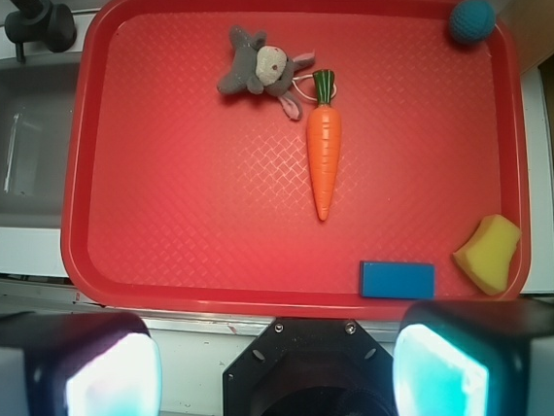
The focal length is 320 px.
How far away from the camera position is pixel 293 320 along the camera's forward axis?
271mm

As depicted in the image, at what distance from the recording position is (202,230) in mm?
290

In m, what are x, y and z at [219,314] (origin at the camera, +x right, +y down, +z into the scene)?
(-0.052, 0.096, 0.285)

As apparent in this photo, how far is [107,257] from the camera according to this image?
287 millimetres

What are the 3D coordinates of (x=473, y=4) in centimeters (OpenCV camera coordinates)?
(18.0, -18.6, 27.9)

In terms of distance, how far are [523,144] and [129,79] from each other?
0.375 meters

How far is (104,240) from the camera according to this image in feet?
0.947

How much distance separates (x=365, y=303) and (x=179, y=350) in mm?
172

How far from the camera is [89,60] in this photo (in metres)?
0.299

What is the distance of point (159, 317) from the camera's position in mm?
286

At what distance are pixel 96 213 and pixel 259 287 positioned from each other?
168mm

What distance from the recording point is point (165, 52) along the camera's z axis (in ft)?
1.020

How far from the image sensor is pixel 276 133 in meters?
0.300

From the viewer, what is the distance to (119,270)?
11.23 inches

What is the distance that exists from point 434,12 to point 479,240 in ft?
0.730

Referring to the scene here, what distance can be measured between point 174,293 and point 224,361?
0.250 feet

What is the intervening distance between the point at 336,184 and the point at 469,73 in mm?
173

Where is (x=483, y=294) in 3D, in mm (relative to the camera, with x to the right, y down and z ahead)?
(184, 76, 278)
